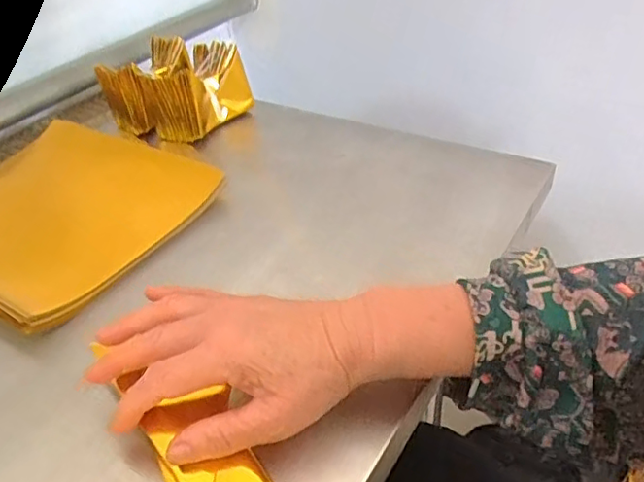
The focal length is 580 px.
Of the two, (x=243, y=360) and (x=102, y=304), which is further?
(x=102, y=304)

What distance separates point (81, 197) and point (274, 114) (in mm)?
237

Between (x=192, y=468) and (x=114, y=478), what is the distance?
4.7 centimetres

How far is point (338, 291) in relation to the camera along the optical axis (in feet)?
1.434

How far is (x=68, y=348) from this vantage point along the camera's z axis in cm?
42.8

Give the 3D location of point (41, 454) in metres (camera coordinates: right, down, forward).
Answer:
(-0.168, 0.128, 0.346)

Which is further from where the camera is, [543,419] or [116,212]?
[116,212]

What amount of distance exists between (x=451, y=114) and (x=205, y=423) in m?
0.697

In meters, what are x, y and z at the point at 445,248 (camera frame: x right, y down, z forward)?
(0.098, 0.006, 0.457)

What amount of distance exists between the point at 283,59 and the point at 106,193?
0.518 meters

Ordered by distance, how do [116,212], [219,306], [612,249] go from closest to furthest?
[219,306] < [116,212] < [612,249]

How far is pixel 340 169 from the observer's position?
566 mm

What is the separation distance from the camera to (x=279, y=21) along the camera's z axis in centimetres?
91.3

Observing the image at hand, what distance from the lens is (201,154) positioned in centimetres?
62.9

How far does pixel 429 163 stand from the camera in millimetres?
546

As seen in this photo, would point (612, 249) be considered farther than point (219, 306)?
Yes

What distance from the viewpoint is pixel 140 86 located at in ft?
1.978

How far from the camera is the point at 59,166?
1.842 ft

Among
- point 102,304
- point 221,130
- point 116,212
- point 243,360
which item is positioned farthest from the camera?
point 221,130

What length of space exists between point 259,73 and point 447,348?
0.791 m

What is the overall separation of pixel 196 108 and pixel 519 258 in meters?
0.390

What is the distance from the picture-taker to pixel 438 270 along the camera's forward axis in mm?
437

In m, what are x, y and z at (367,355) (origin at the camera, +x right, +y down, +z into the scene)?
(0.025, 0.063, 0.319)
